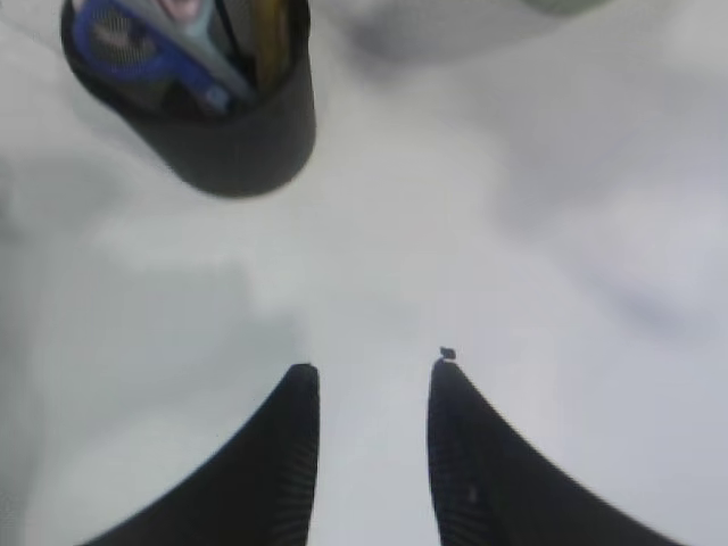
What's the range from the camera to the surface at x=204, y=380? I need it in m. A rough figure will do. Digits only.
0.26
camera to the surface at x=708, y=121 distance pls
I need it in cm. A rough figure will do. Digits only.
30
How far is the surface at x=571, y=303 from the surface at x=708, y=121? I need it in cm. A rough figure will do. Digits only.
12
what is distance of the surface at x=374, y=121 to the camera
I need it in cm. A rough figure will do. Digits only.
29
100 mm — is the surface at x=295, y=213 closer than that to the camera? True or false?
False
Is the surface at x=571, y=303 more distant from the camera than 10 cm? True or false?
True
